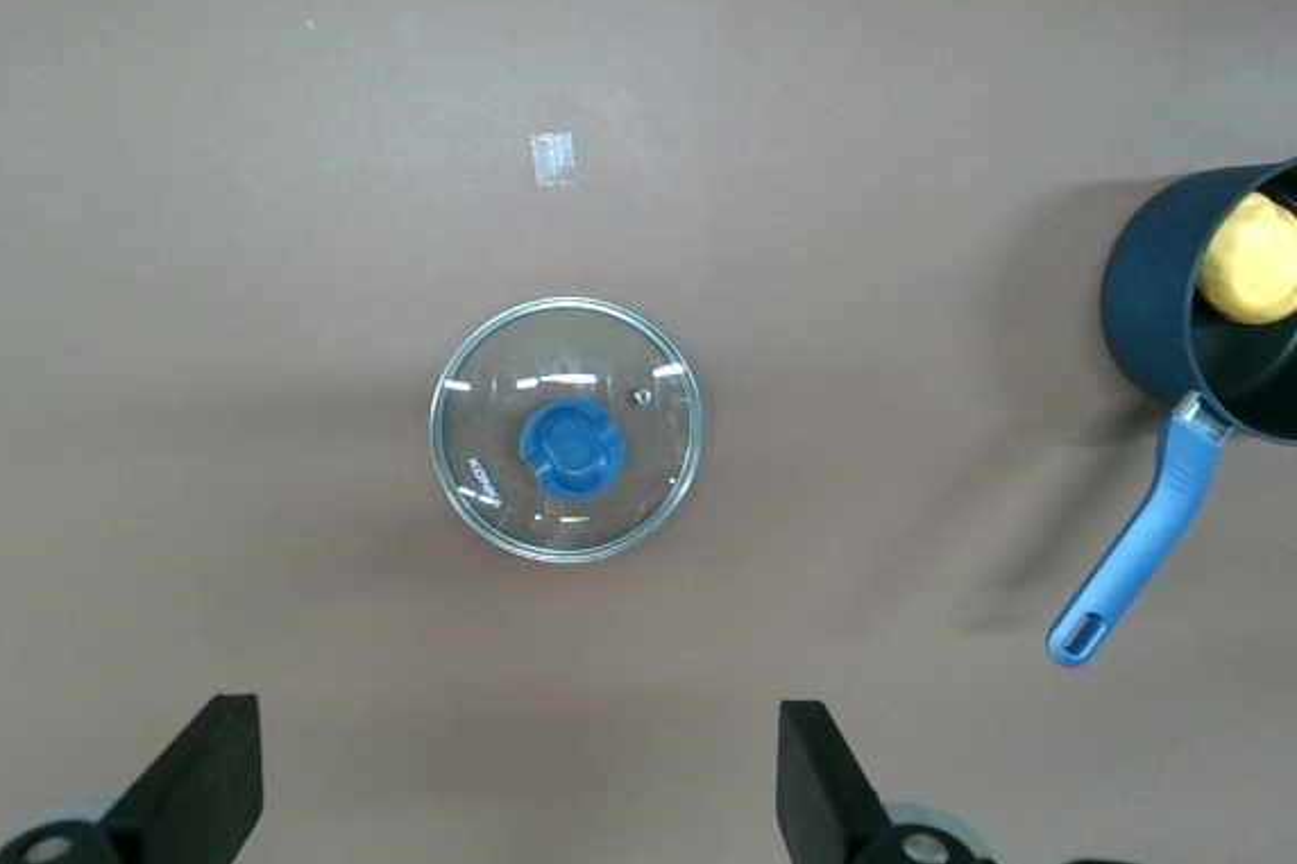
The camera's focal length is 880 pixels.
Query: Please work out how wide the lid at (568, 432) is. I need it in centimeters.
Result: I'd put it at 17.1 cm.
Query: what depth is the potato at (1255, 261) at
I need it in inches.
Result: Looks like 20.7 in.
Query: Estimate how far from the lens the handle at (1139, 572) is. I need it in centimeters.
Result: It's 50.6 cm away.
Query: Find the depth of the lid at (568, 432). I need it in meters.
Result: The lid at (568, 432) sits about 0.509 m away.
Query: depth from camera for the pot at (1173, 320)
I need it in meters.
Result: Roughly 0.502 m.
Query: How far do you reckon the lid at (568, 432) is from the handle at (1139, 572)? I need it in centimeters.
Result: About 34.2 cm, straight-line.
